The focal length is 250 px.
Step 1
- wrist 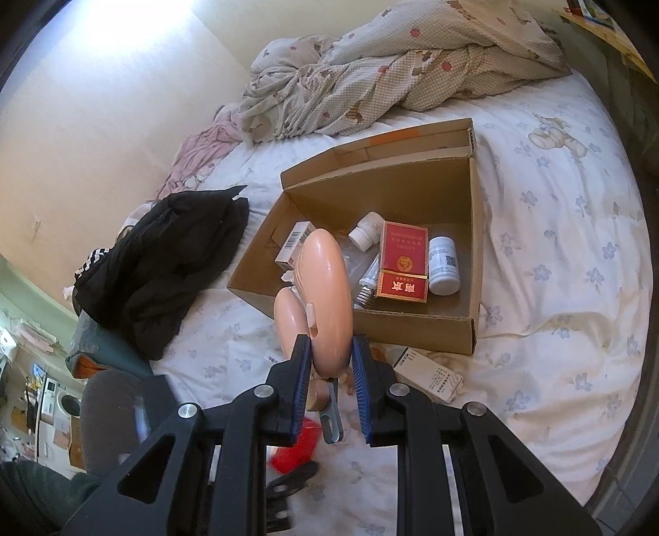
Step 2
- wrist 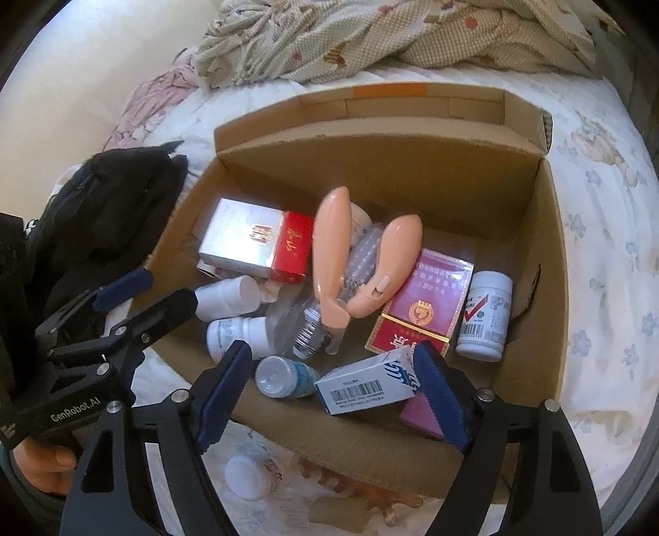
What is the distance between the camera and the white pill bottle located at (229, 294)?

19.3cm

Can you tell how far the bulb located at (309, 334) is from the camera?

18.1cm

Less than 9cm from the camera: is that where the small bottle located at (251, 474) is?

Nope

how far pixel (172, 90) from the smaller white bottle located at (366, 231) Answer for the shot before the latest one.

168.3cm

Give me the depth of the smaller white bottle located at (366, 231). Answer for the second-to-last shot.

33.5cm

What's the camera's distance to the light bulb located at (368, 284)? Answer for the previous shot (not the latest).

29.2cm

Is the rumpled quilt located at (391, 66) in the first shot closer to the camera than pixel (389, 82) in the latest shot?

Nope

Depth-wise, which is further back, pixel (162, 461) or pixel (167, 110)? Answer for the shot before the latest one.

Pixel (167, 110)

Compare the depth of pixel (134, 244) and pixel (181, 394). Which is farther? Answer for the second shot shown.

Pixel (134, 244)

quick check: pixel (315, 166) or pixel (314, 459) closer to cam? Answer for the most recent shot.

Pixel (314, 459)

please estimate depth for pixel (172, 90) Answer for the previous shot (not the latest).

104.8cm

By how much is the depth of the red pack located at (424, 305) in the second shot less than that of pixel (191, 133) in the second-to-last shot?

108.4cm

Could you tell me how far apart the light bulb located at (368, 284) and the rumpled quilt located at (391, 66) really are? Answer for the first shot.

49.9cm

